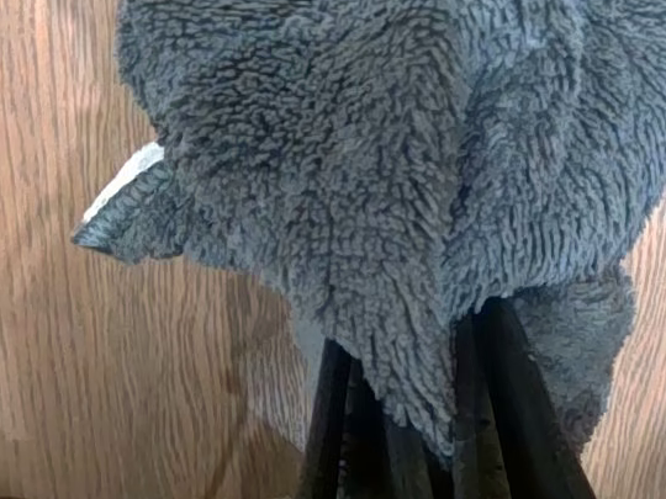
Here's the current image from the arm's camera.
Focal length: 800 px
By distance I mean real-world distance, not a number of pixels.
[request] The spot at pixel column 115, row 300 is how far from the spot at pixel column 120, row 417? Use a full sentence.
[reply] As the crow flies, the spot at pixel column 120, row 417 to the spot at pixel column 115, row 300 is 8.8 centimeters.
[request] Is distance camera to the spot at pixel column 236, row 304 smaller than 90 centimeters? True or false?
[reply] true
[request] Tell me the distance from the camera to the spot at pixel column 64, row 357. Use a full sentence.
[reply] The camera depth at the spot at pixel column 64, row 357 is 52.2 centimeters.
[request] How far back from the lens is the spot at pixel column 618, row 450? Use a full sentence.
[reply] From the viewpoint of this photo, the spot at pixel column 618, row 450 is 55.9 centimeters away.
